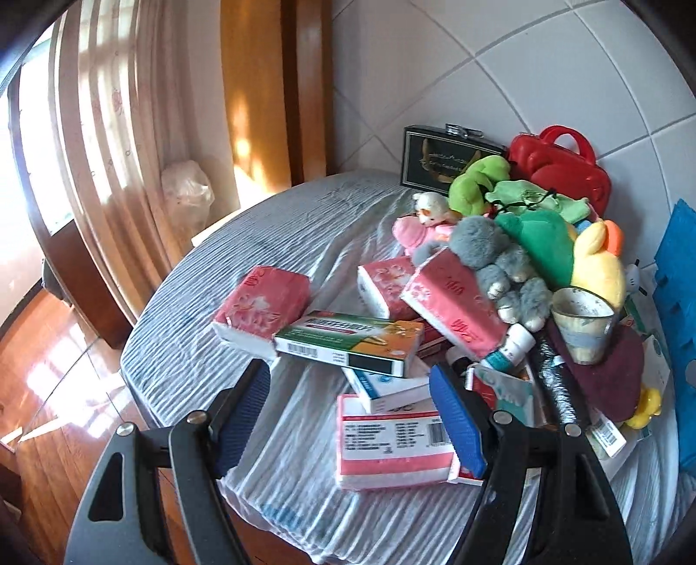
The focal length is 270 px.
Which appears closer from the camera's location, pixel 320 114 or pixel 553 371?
pixel 553 371

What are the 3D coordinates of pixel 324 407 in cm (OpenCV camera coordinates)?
(-2.4, 11.7, 26.1)

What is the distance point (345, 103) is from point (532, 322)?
0.84 m

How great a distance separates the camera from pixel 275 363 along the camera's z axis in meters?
0.29

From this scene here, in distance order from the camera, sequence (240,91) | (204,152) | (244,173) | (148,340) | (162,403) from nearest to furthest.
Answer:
(162,403)
(148,340)
(240,91)
(244,173)
(204,152)

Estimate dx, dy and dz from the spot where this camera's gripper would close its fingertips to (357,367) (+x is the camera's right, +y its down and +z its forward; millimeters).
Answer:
(10, 32, 106)

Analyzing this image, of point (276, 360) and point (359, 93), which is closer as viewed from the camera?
point (276, 360)

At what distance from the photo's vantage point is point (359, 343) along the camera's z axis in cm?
24.8

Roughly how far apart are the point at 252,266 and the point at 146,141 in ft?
3.67

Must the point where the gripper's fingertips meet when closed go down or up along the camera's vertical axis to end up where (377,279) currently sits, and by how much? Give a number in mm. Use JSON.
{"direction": "up", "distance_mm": 53}

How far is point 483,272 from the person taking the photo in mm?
262

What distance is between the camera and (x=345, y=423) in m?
0.20

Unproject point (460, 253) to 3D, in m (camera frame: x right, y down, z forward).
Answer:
(0.126, -0.046, 0.278)

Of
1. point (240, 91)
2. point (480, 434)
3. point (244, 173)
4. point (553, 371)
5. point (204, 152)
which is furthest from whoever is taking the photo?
point (204, 152)

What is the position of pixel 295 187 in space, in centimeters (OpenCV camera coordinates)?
(-14.8, -30.3, 71.0)

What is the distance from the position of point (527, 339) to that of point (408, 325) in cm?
13.0

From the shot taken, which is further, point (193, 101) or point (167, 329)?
point (193, 101)

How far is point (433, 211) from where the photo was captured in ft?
1.12

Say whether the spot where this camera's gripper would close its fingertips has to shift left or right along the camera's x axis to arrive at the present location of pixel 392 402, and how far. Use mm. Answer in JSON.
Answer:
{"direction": "right", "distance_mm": 37}

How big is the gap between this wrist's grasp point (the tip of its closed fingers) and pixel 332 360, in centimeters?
12.2

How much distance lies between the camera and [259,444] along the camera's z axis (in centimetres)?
22.7

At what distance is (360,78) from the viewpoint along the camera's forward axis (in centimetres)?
63.7

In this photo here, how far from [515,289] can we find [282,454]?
0.29m

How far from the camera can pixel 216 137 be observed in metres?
1.05

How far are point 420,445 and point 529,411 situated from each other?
0.10m

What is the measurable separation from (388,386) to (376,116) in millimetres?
812

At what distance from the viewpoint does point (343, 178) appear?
755 millimetres
